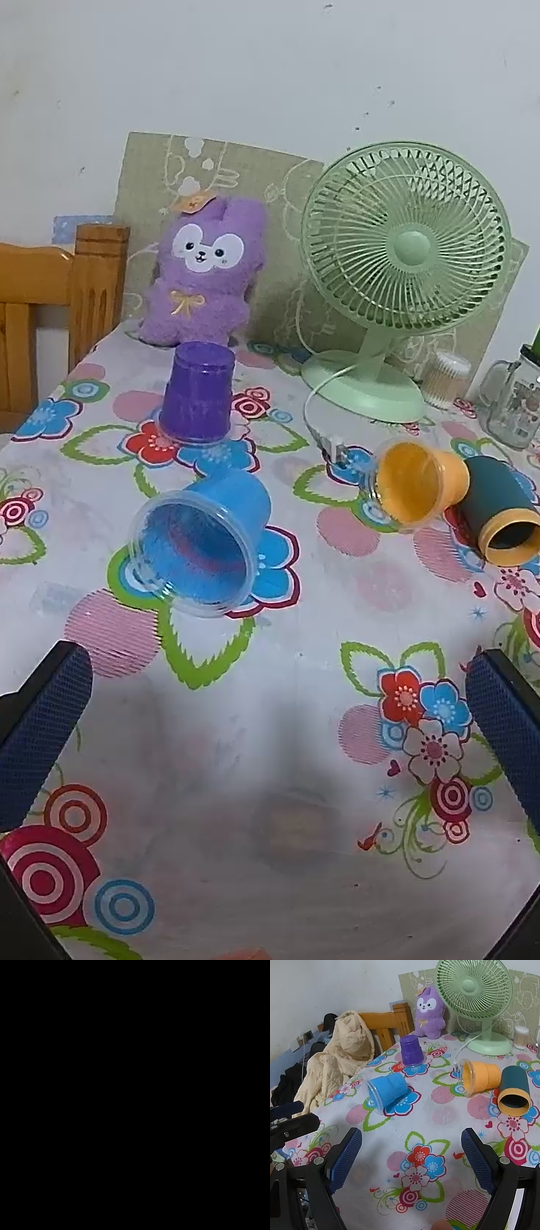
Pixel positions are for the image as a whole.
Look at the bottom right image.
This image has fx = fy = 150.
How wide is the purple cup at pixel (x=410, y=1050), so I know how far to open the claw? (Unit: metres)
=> about 0.058 m
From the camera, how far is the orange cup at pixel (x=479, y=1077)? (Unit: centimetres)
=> about 26.3 cm
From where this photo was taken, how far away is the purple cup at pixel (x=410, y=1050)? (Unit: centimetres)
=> about 40.3 cm
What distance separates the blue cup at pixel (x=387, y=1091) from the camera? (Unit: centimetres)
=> about 29.1 cm
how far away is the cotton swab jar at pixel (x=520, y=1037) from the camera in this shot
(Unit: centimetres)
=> about 38.6 cm
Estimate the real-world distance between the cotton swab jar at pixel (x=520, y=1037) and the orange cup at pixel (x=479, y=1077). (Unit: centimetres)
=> about 31.6 cm
